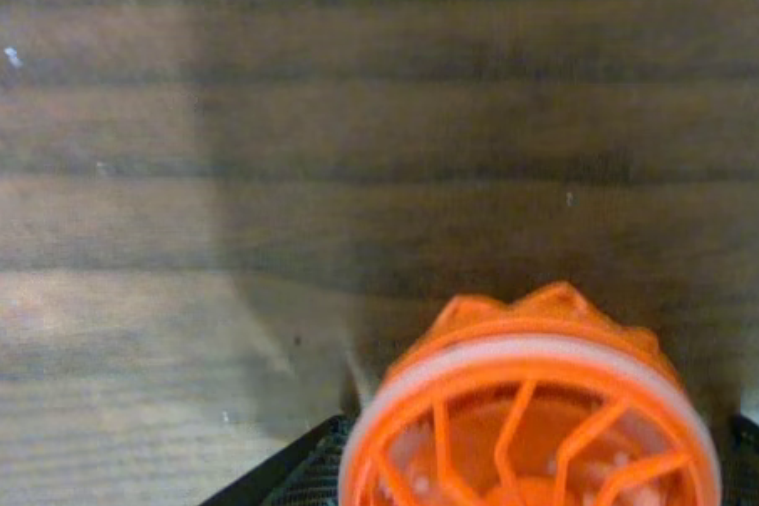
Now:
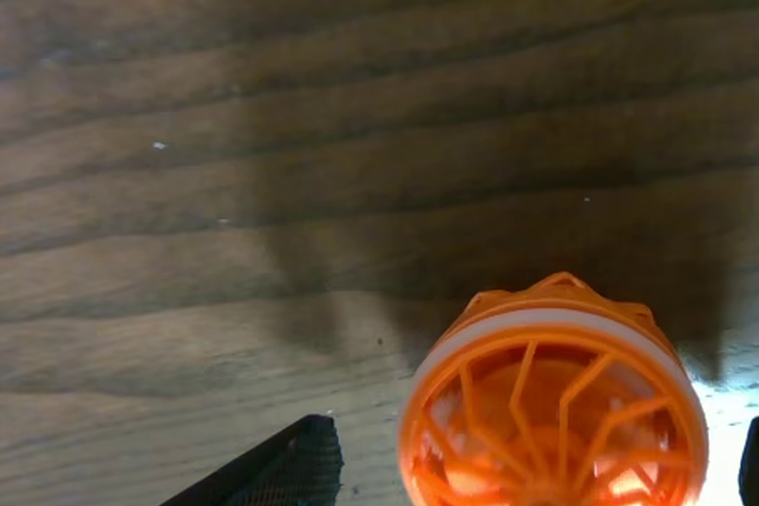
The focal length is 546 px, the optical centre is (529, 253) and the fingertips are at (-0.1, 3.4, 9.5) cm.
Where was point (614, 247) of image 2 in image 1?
[597, 253]
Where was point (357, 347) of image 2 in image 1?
[267, 344]
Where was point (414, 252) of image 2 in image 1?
[349, 233]
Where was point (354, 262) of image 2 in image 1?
[270, 237]
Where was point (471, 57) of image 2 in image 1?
out of view
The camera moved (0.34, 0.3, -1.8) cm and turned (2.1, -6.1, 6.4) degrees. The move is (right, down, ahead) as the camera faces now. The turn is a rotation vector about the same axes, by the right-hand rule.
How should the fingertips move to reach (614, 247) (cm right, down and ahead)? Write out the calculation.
Match in image 1: (597, 253)
Lens distortion: small
With the camera's turn undone = (597, 253) rotated by (-2.1, 6.1, -6.4) degrees = (658, 262)
Disparity in x = 658 - 614 = 44 px
Pixels from centre = 658 - 529 = 129 px
Depth = (focal length * move right - pixels from centre * move ahead) / disparity = (546 * 0.34 - 129 * (-1.8)) / 44 = (185.64 - (-232.2)) / 44 = 417.84 / 44 = 9.5 cm
Right of the camera = (x - centre x) * depth / focal length = (614 - 529) * 9.5 / 546 = 1.5 cm
Down from the camera = (y - centre y) * depth / focal length = (247 - 253) * 9.5 / 546 = -0.1 cm
From the fingertips = (right, down, depth) - fingertips = (1.5, -0.1, 9.5) - (-0.1, 3.4, 9.5) = (1.6, -3.5, 0.0) cm
Between the fingers? no
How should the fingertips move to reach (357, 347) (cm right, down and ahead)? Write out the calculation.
Match in image 1: (267, 344)
Lens distortion: small
With the camera's turn undone = (267, 344) rotated by (-2.1, 6.1, -6.4) degrees = (346, 385)
Disparity in y = 385 - 347 = 38 px
Pixels from centre = 385 - 253 = 132 px
Depth = (focal length * move down - pixels from centre * move ahead) / disparity = (546 * 0.3 - 132 * (-1.8)) / 38 = (163.8 - (-237.6)) / 38 = 401.4 / 38 = 10.6 cm
Right of the camera = (x - centre x) * depth / focal length = (357 - 529) * 10.6 / 546 = -3.3 cm
Down from the camera = (y - centre y) * depth / focal length = (347 - 253) * 10.6 / 546 = 1.8 cm
From the fingertips = (right, down, depth) - fingertips = (-3.3, 1.8, 10.6) - (-0.1, 3.4, 9.5) = (-3.2, -1.6, 1.1) cm
Between the fingers? no
